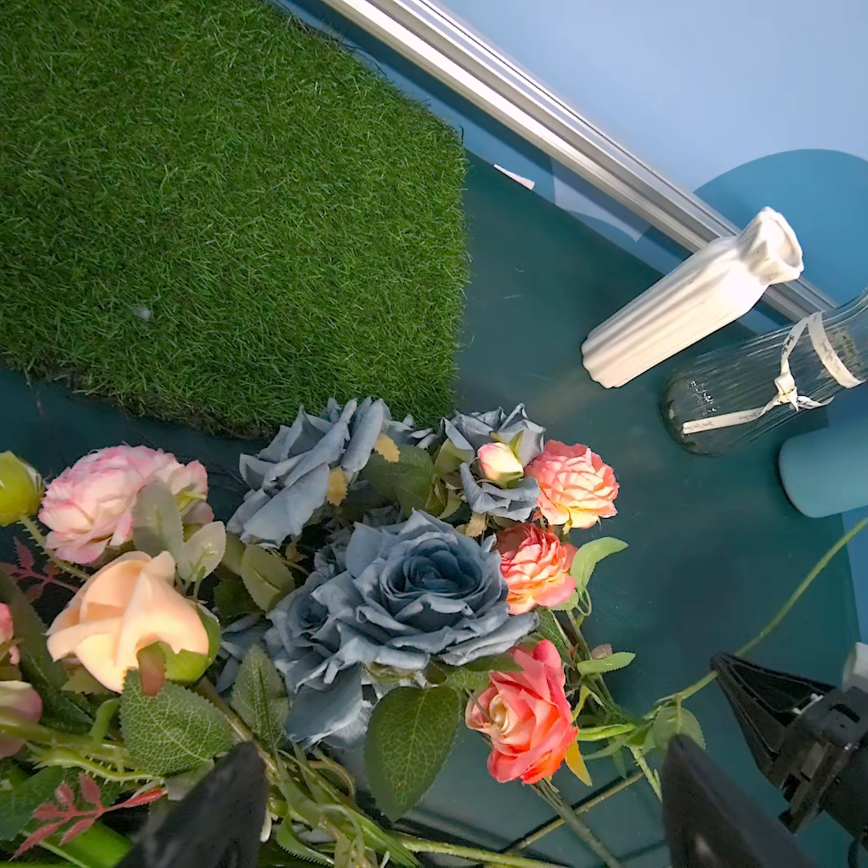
If you nudge a selection box from the green stem near 35,532 to the white ribbon near 787,393 on this image using arrow keys, do you press left or right? -> right
If a flashlight at the white ribbon near 787,393 were aimed straight at the green stem near 35,532, which way across the photo would its beam point, right or left? -> left
